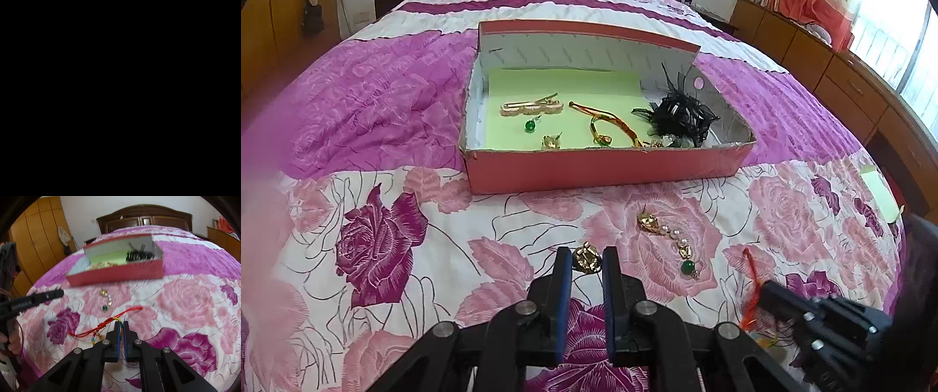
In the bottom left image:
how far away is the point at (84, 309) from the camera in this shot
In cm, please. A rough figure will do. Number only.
18
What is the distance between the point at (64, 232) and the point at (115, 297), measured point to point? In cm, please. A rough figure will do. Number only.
248
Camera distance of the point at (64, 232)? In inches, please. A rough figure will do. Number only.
58
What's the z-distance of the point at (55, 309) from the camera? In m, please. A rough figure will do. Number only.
0.20
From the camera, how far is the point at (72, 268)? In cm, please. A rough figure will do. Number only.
27
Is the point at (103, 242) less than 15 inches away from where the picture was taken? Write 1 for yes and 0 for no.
1
